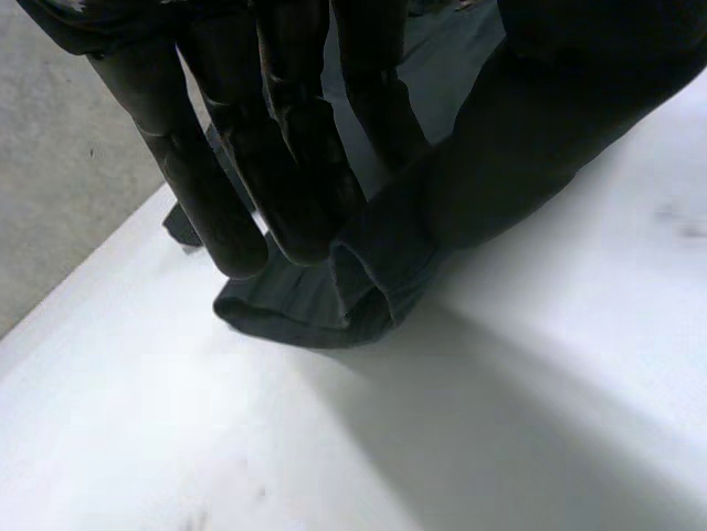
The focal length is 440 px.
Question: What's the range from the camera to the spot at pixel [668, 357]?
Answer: 18.1 centimeters

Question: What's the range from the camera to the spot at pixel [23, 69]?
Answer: 55.6 centimeters

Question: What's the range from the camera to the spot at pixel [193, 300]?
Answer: 40.9 centimeters

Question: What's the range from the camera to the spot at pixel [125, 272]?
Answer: 54.2 centimeters

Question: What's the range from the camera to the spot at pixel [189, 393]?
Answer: 32.1 centimeters

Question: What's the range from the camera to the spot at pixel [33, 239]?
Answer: 62.3 centimeters

